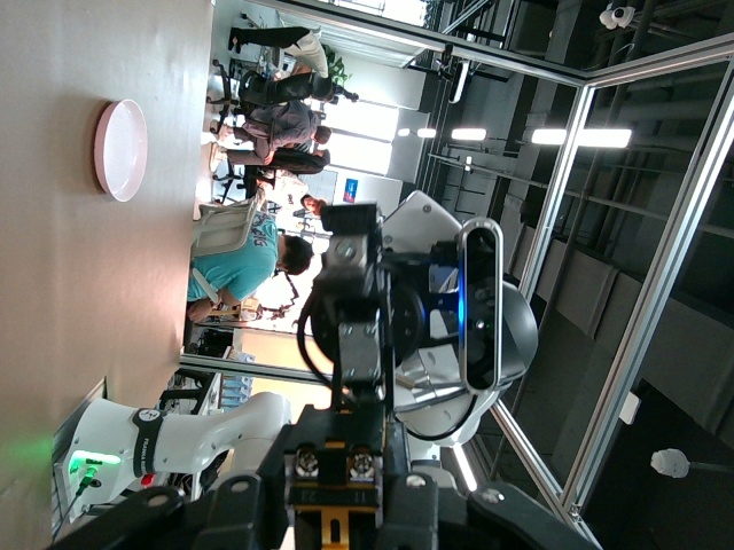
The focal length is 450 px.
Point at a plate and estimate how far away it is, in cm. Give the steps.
Position in the image: (120, 142)
Edge pixels: (120, 101), (120, 201)
Apparent span = 201 - 101 = 100 px
Real span ≈ 17.5 cm
Depth = focal length × real span / apparent span = 450 × 17.5 / 100 = 78.8 cm
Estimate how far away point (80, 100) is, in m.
0.658
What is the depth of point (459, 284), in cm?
27.7
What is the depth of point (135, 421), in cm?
83.1
